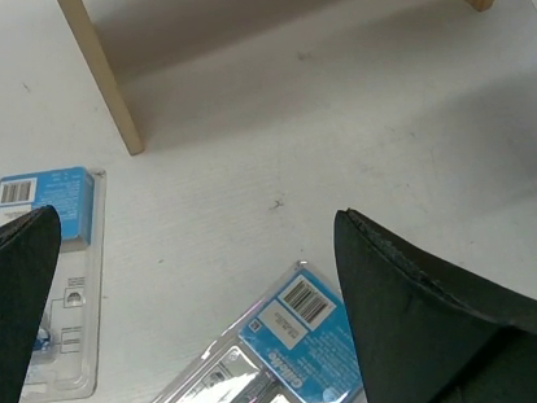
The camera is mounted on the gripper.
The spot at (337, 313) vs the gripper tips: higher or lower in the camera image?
Lower.
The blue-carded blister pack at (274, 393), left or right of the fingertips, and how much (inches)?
Right 2 in.
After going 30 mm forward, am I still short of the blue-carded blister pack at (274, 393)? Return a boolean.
False
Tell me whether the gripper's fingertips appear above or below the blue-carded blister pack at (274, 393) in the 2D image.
Above.
